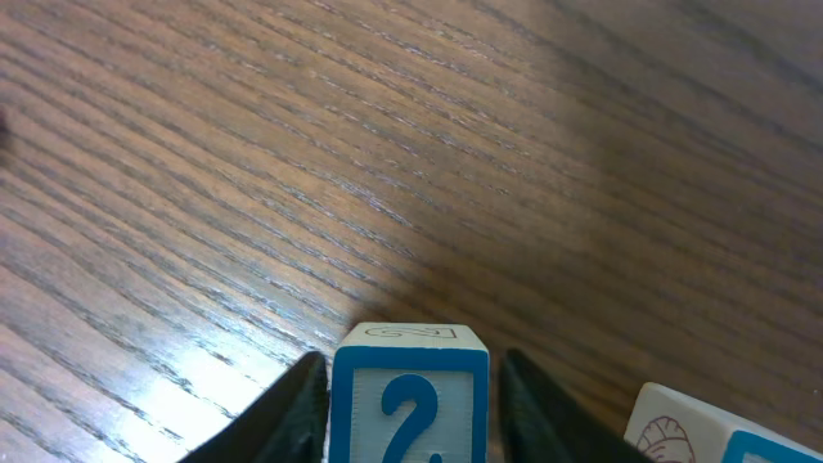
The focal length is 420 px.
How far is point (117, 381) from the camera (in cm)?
11.0
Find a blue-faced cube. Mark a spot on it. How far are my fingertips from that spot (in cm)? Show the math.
Where the fingertips would meet: at (406, 382), depth ≈ 9.5 cm
Blue-faced cube: at (409, 371), depth ≈ 7.9 cm
Forward = object depth - fingertip depth = 7.9 - 9.5 = -1.6 cm
Right of the fingertips ≈ 0.1 cm
Down from the fingertips ≈ -0.8 cm
Total distance = √(forward² + right² + down²) = √((-1.6)² + 0.1² + (-0.8)²) = 1.8 cm
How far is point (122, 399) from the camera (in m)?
0.109
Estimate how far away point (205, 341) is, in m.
0.111
